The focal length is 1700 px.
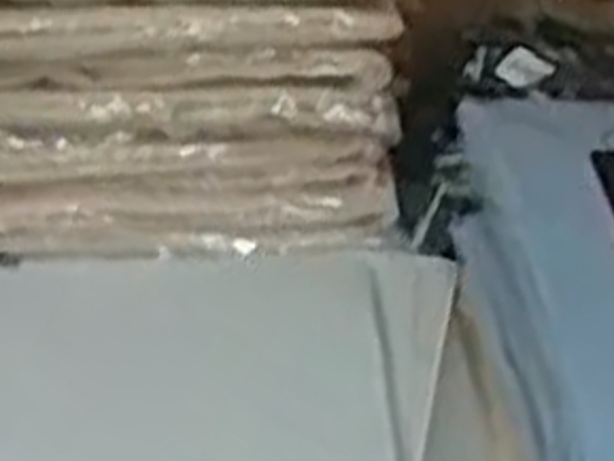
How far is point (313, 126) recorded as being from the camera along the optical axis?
86.4cm

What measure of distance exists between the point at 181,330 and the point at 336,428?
0.104 m

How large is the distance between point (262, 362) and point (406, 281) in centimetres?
8.8

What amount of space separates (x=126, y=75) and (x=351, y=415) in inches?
8.05

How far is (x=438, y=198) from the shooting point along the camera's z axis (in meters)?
0.896

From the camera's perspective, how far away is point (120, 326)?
2.998ft

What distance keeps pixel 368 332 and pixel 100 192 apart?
0.162 meters

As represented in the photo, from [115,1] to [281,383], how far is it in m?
0.213

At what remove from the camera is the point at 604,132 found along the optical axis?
789 mm

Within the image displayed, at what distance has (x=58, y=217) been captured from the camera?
0.893m

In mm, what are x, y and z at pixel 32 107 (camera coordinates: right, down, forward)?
(-140, -64, 867)

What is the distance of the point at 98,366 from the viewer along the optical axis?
913 millimetres

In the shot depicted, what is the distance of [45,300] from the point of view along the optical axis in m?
0.904

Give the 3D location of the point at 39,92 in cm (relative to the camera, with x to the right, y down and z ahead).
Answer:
(-13.7, -7.1, 86.4)

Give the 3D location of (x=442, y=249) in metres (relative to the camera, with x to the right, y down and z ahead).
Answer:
(0.070, 0.010, 0.905)

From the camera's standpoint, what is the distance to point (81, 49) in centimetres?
84.8

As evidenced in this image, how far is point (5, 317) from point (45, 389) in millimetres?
46

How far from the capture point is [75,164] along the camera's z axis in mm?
884
